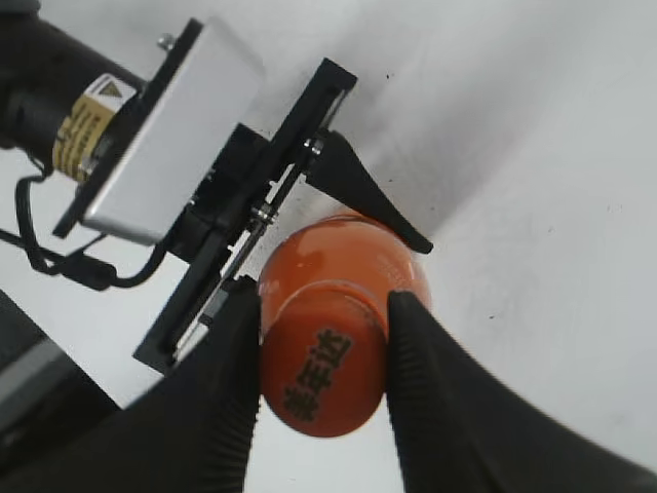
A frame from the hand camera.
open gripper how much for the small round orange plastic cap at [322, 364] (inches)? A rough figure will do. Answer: roughly 1 in
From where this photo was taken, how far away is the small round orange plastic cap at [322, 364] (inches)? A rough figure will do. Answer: roughly 4 in
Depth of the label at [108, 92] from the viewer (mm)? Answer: roughly 197 mm
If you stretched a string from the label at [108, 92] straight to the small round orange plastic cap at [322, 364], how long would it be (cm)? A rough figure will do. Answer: roughly 15 cm
